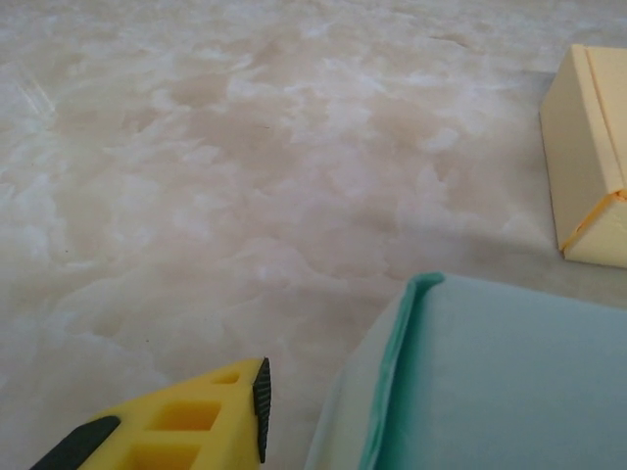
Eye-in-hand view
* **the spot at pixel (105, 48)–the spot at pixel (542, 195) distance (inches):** 12
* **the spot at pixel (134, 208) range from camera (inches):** 8
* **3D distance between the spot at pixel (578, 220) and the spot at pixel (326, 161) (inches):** 5
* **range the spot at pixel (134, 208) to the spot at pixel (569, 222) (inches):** 8
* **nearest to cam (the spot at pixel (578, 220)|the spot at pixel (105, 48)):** spot at pixel (578, 220)
